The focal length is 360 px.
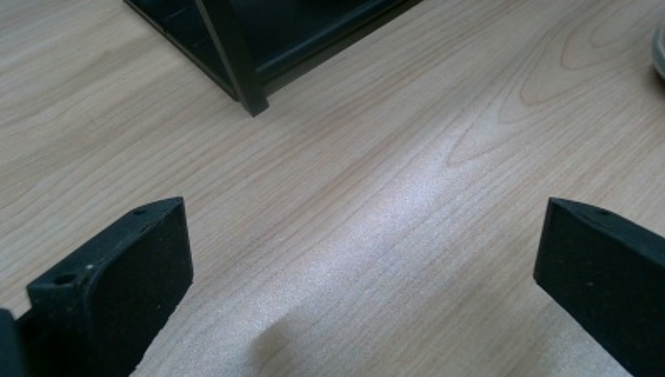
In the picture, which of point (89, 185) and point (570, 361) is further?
point (89, 185)

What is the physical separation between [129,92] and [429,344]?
0.660ft

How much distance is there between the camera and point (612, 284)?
0.221 feet

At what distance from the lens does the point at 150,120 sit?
0.185 meters

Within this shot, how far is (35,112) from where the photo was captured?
207mm

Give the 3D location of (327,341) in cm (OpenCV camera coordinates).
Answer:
(-0.2, 4.6, 10.8)

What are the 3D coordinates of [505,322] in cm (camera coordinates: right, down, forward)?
(4.9, 3.8, 10.4)

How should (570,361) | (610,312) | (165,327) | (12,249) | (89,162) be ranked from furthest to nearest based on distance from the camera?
1. (89,162)
2. (12,249)
3. (165,327)
4. (570,361)
5. (610,312)

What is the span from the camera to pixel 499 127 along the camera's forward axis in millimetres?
146

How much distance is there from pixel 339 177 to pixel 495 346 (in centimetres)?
7.8

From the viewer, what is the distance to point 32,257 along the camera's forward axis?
14.3 centimetres

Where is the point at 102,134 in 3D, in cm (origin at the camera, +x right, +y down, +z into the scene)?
(-11.9, -2.8, 18.4)

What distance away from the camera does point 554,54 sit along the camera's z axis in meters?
0.167

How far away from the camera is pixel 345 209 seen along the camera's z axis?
0.441ft

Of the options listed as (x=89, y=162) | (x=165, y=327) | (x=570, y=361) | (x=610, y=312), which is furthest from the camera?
(x=89, y=162)

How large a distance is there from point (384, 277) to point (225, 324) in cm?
5.3

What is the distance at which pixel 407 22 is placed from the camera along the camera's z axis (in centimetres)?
20.2

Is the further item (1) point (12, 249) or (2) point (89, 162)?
(2) point (89, 162)

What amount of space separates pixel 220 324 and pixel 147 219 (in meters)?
0.054

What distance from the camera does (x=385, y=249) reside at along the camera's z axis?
122 mm

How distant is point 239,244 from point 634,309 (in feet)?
0.364

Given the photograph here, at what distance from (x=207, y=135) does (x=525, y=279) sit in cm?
14.3
